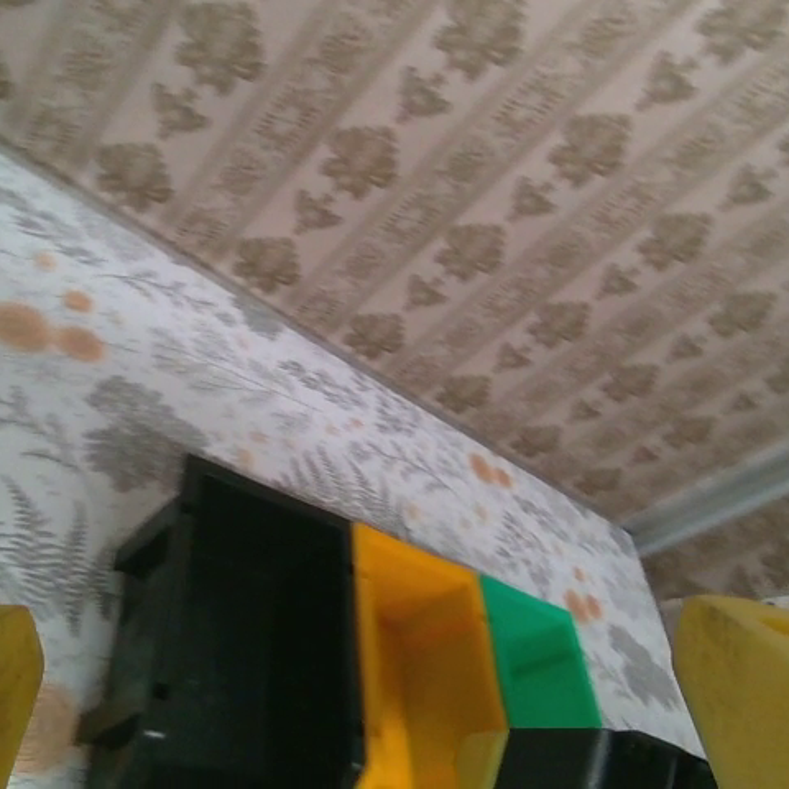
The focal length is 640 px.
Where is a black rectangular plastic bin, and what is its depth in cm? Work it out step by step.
Location: (234, 682)
Endpoints: (120, 622), (354, 622)
Apparent span = 354 - 120 = 234 px
Real span ≈ 12.5 cm
Depth = focal length · real span / apparent span = 640 · 12.5 / 234 = 34.2 cm
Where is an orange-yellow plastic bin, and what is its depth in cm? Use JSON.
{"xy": [428, 669], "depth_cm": 45.2}
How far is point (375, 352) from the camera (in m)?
0.703
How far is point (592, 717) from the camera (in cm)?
47.1
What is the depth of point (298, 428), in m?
0.550
